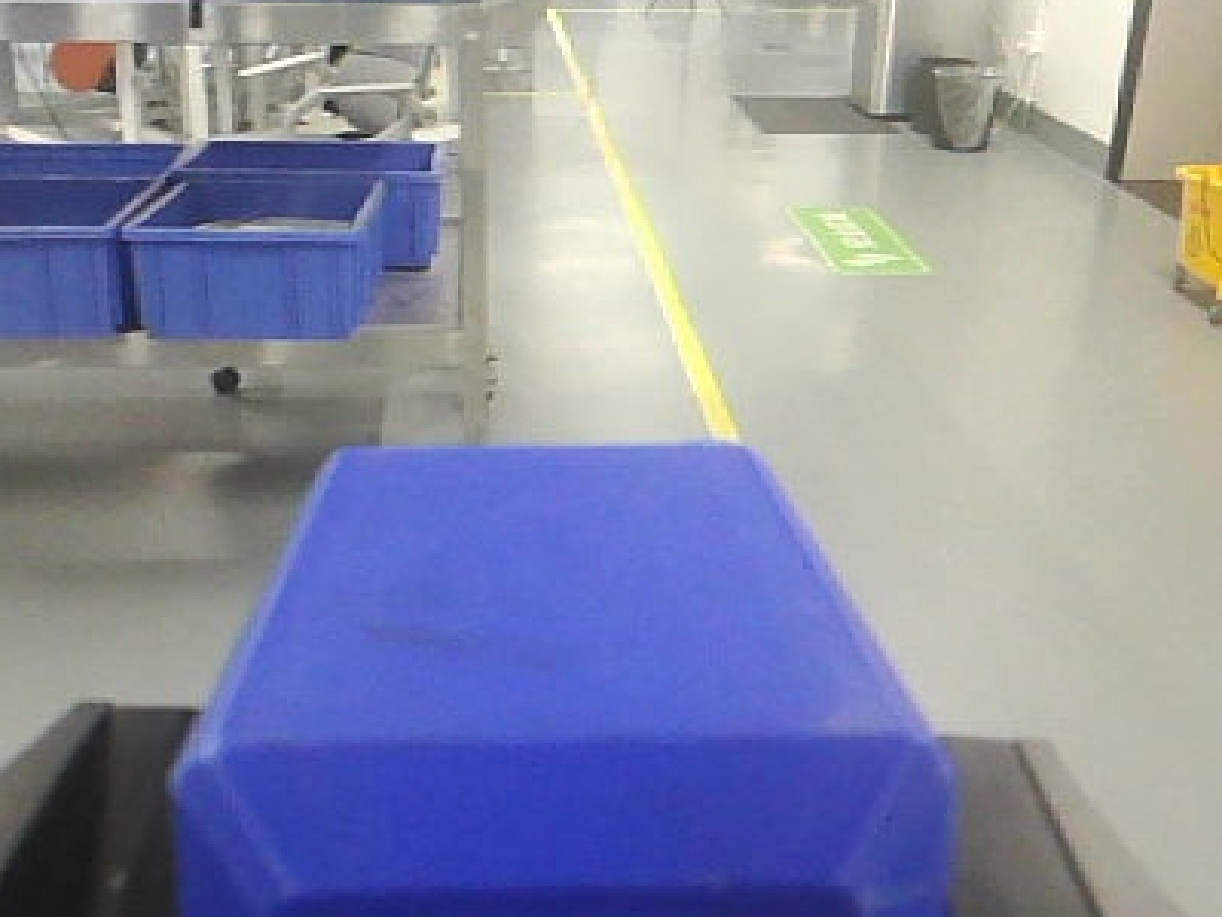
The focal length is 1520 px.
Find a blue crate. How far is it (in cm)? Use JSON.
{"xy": [282, 279], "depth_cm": 222.5}
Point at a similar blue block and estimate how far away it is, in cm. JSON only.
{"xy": [566, 799], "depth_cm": 8.2}
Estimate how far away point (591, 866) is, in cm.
7.9
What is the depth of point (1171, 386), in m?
3.15
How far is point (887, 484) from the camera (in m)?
2.71
